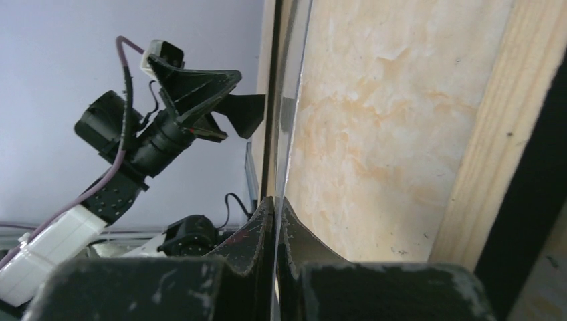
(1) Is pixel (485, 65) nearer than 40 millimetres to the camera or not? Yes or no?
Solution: no
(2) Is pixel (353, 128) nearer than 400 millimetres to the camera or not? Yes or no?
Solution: yes
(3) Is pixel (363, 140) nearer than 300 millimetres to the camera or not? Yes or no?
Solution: yes
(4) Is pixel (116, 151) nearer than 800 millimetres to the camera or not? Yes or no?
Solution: yes
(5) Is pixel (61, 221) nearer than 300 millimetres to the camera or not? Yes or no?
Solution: no
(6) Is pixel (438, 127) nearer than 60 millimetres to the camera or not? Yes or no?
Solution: no
